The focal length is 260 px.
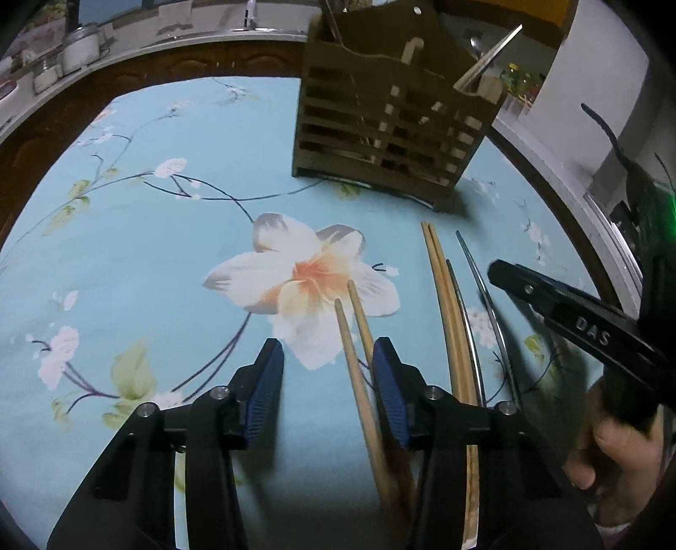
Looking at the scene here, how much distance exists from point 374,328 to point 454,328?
5.5cm

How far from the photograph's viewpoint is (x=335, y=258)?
167mm

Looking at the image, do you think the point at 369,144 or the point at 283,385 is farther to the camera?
the point at 369,144

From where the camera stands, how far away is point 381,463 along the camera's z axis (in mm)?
102

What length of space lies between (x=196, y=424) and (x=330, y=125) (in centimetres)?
19.5

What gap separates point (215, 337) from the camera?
4.88 inches

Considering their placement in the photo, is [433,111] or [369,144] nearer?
[433,111]

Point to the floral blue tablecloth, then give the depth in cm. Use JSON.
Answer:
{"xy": [148, 237], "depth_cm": 14.7}

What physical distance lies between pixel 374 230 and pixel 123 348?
18.3 centimetres

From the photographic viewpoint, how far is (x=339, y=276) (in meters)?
0.16

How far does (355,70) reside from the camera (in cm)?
13.1

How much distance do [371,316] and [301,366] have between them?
5.0 centimetres

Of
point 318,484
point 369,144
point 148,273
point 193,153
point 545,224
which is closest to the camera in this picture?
point 318,484

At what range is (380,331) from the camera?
0.14 meters

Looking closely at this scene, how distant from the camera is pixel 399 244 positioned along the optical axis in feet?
0.61

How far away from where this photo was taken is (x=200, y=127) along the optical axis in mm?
238

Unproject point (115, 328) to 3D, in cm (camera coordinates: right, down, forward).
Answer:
(-11.9, 2.9, 11.0)

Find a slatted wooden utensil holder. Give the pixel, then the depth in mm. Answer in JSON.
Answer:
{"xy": [393, 127], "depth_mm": 165}

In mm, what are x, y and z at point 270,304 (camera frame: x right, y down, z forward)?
(-30, 14, 141)
